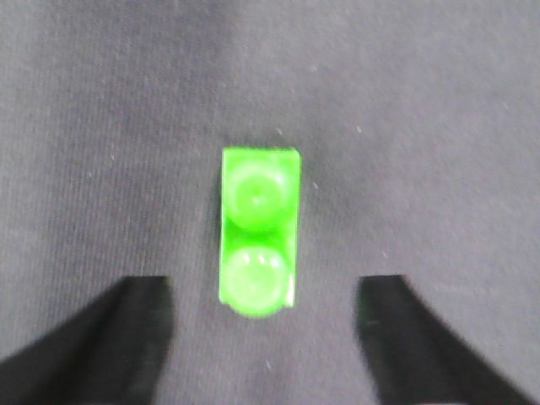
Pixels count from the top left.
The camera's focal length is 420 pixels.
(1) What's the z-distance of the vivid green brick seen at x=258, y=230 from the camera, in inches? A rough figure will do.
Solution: 6
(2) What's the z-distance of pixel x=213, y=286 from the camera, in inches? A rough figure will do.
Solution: 8
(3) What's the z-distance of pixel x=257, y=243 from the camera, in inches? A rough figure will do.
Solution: 6
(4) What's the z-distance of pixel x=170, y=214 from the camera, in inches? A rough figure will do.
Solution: 7
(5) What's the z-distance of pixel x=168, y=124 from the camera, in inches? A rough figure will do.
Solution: 7
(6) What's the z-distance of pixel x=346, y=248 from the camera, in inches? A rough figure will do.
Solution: 7
